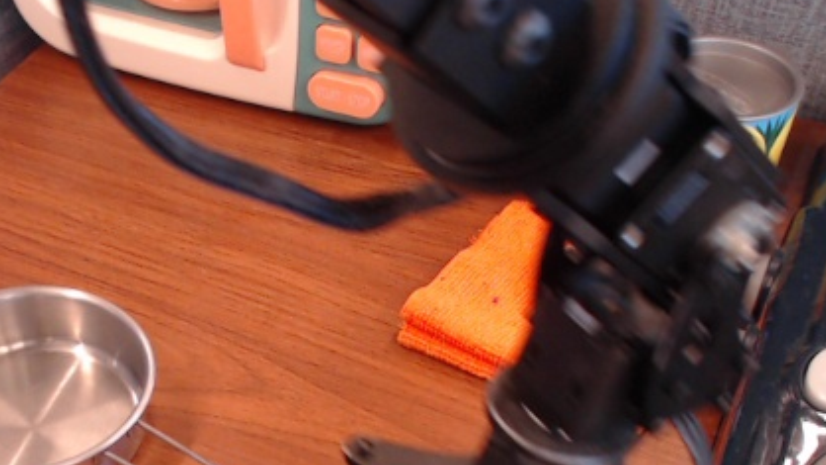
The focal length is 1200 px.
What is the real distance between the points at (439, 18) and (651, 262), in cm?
9.2
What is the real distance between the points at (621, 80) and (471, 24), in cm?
3.2
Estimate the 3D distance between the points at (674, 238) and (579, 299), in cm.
4.6
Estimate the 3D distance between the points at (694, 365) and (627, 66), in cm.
10.6
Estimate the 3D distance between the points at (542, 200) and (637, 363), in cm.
7.3
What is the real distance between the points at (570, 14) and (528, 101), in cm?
1.4
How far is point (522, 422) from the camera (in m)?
0.30
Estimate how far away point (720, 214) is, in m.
0.24
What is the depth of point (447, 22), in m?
0.17
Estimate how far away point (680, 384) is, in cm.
28.0
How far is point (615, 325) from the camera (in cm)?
27.8
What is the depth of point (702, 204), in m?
0.24
